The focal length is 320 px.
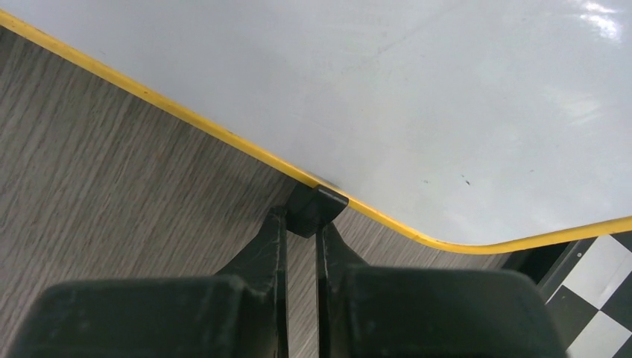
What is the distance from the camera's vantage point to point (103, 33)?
0.12m

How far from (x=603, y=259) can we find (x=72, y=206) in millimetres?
261

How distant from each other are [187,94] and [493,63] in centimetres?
13.3

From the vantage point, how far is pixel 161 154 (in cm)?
13.3

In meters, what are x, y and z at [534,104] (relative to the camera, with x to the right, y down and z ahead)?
(0.107, -0.037, 0.153)

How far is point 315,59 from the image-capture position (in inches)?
5.21

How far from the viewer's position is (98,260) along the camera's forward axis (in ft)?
0.46

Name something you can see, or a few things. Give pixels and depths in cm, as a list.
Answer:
- black clip [319,203]: 13.8 cm

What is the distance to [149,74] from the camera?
4.83 inches

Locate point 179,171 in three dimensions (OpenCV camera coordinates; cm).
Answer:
(-5.6, -0.5, 13.6)

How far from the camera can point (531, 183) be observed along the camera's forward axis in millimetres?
163

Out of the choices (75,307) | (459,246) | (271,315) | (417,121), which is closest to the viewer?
(75,307)

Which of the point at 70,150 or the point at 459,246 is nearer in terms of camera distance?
the point at 70,150

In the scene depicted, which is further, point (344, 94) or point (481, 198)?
point (481, 198)

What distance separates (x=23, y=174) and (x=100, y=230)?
0.03m

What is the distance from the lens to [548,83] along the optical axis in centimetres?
15.0

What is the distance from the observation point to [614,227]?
162 millimetres

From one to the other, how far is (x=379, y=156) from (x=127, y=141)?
10.9cm
